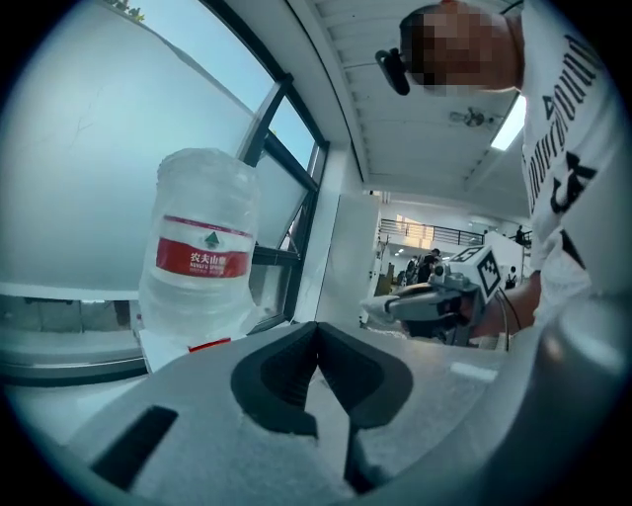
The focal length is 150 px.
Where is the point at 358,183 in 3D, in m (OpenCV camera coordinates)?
(0.735, -1.176, 2.394)

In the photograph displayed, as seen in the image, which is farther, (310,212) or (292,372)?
(310,212)

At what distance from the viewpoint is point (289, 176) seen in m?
1.336

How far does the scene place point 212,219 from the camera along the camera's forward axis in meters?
0.245

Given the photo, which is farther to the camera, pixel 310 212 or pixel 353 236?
pixel 310 212

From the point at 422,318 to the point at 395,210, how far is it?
6.612 meters

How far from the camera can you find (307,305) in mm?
1509

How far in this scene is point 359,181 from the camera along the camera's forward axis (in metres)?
2.454

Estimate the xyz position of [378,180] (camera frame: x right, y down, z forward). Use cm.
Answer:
(120.2, -137.1, 259.9)

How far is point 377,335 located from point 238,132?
1183mm

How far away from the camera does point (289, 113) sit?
1.138m

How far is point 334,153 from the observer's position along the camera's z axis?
1.660 metres

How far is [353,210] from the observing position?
1.469 metres

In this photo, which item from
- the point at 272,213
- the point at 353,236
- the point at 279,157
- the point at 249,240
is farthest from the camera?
the point at 353,236

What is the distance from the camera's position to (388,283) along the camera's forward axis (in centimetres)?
359.6

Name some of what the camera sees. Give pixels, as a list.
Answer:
- large water bottle [201,252]

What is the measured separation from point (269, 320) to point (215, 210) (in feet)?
4.634

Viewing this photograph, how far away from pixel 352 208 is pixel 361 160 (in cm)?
120.0
